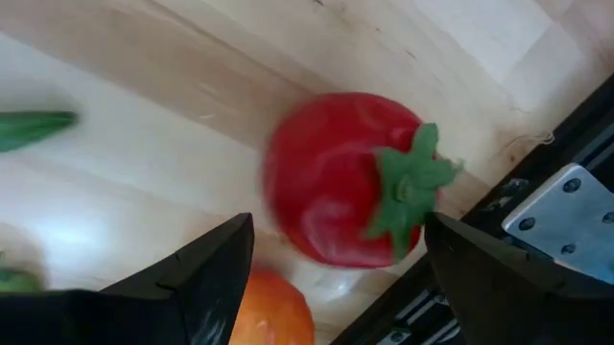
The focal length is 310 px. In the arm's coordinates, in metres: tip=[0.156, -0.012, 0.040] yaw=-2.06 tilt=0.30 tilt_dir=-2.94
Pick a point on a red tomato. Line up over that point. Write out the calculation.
Red tomato: at (350, 182)
Spot straight below the gripper: (340, 227)
Error right in the picture ~ 0.001 m
Error up in the picture ~ 0.019 m
Picture right, in the arm's axes = (cos(yaw), sin(yaw)) = (cos(-2.06), sin(-2.06)) = (-0.470, -0.883)
Picture up, in the arm's axes = (-sin(yaw), cos(yaw)) = (0.883, -0.470)
Move = error right * picture right + error up * picture up = 0.001 * (-0.470, -0.883) + 0.019 * (0.883, -0.470) = (0.016, -0.010) m
New position = tip + move = (0.156, -0.012) + (0.016, -0.010) = (0.172, -0.022) m
Distance to move = sqrt(0.016**2 + (-0.010)**2) = 0.019 m
Lined up before moving (within 0.02 m)? 0.019 < 0.02, so yes
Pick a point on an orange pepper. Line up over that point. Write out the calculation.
Orange pepper: at (269, 311)
Spot straight below the gripper: (340, 227)
Error right in the picture ~ -0.029 m
Error up in the picture ~ -0.067 m
Picture right, in the arm's axes = (cos(yaw), sin(yaw)) = (cos(-2.06), sin(-2.06)) = (-0.470, -0.883)
Picture up, in the arm's axes = (-sin(yaw), cos(yaw)) = (0.883, -0.470)
Move = error right * picture right + error up * picture up = -0.029 * (-0.470, -0.883) + (-0.067) * (0.883, -0.470) = (-0.046, 0.057) m
New position = tip + move = (0.156, -0.012) + (-0.046, 0.057) = (0.110, 0.045) m
Distance to move = sqrt((-0.046)**2 + 0.057**2) = 0.073 m
Lined up before moving (within 0.02 m)? 0.073 >= 0.02, so no
